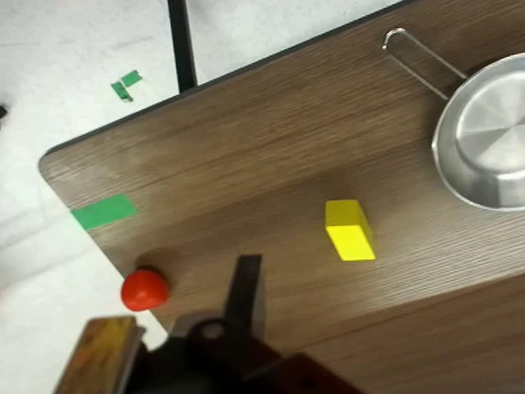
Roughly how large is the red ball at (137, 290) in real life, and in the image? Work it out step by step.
Physical size ≈ 4.2 cm
Opposite edges: (121, 295), (165, 284)
Size in the image = √((165 − 121)² + (295 − 284)²) = 45 px
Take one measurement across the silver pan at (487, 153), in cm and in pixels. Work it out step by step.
Physical size ≈ 12.4 cm
Opposite edges: (479, 206), (503, 58)
Size in the image = √((503 − 479)² + (206 − 58)²) = 150 px
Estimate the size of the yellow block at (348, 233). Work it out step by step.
Physical size ≈ 5.3 cm
Opposite edges: (345, 199), (352, 260)
Size in the image = √((352 − 345)² + (260 − 199)²) = 61 px
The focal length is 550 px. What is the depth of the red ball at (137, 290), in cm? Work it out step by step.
Depth = focal length × physical size ÷ size in the image = 550 × 4.2 ÷ 45 = 51.3 cm
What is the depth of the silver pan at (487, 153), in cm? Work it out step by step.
Depth = focal length × physical size ÷ size in the image = 550 × 12.4 ÷ 150 = 45.5 cm
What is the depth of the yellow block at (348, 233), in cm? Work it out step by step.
Depth = focal length × physical size ÷ size in the image = 550 × 5.3 ÷ 61 = 47.8 cm
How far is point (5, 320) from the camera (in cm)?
157.2
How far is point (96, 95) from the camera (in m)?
1.183
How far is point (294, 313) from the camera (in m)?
0.567
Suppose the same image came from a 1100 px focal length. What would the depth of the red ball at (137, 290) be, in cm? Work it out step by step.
Depth = focal length × physical size ÷ size in the image = 1100 × 4.2 ÷ 45 = 102.7 cm
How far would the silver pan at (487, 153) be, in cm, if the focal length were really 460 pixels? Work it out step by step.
Depth = focal length × physical size ÷ size in the image = 460 × 12.4 ÷ 150 = 38.0 cm
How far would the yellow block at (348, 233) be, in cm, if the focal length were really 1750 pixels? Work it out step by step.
Depth = focal length × physical size ÷ size in the image = 1750 × 5.3 ÷ 61 = 152.0 cm
